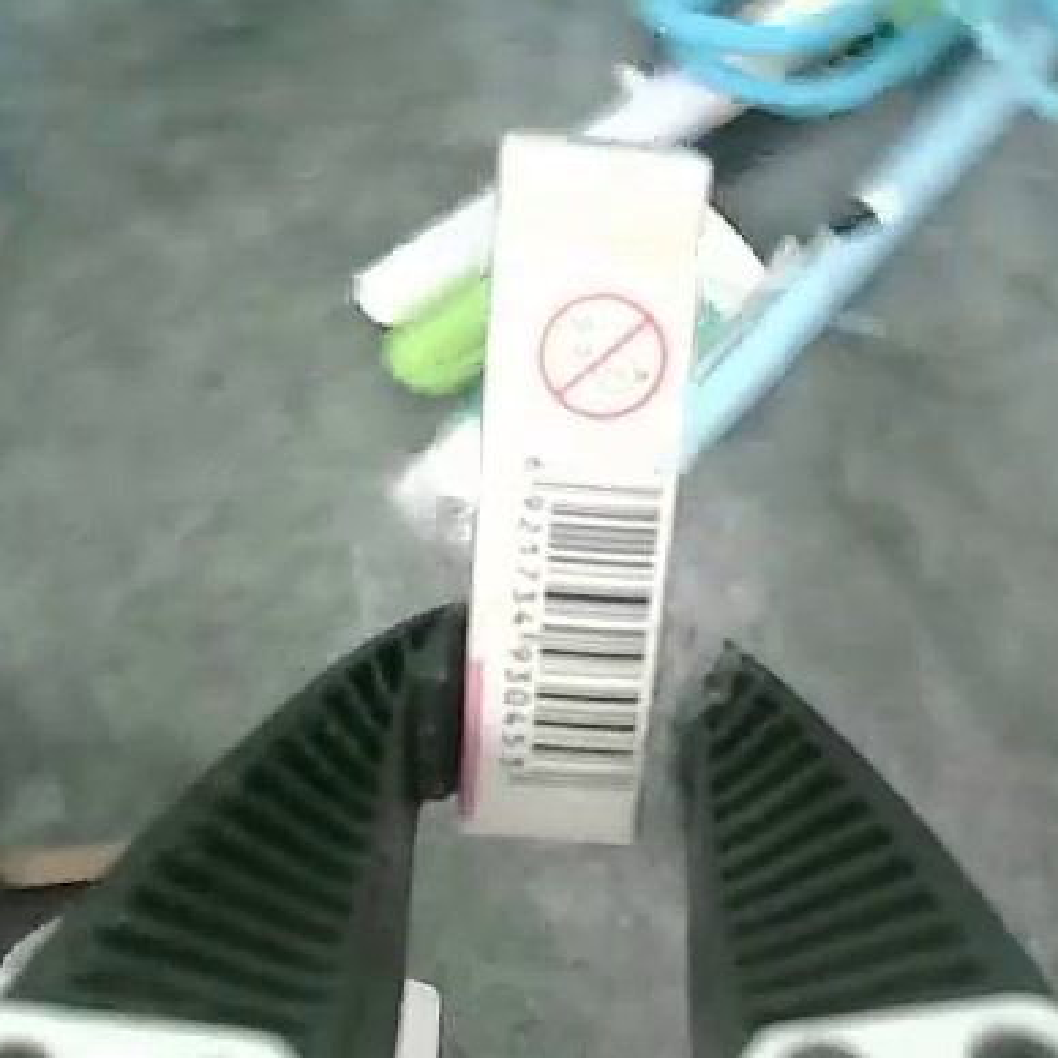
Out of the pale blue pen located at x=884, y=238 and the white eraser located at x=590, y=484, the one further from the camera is the pale blue pen.
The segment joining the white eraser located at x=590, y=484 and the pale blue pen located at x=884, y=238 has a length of 15cm.
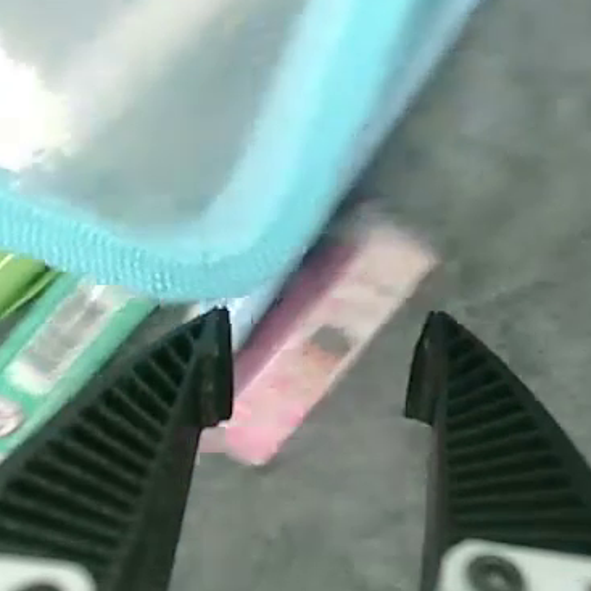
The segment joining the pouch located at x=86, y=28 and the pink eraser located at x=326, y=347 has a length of 8cm.
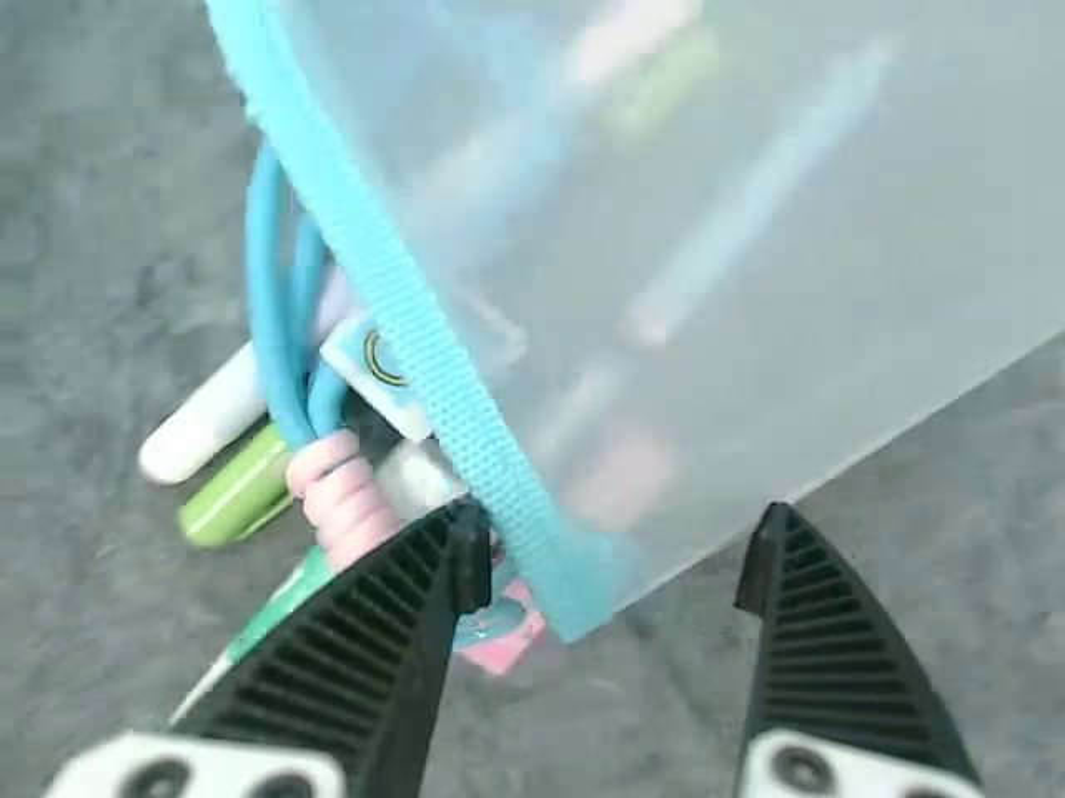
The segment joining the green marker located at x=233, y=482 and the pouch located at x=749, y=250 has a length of 11cm.
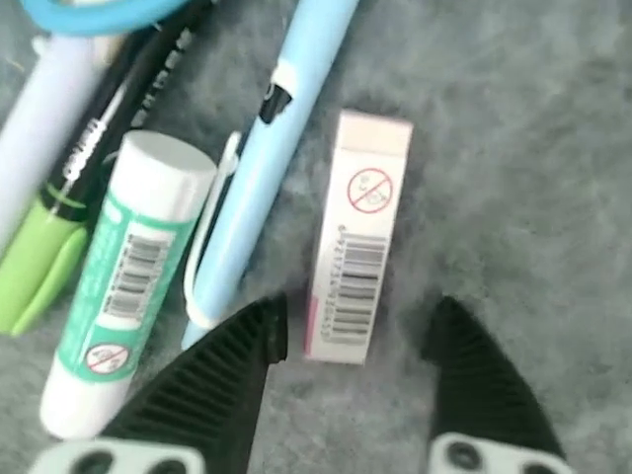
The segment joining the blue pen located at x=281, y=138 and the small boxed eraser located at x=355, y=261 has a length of 3cm.
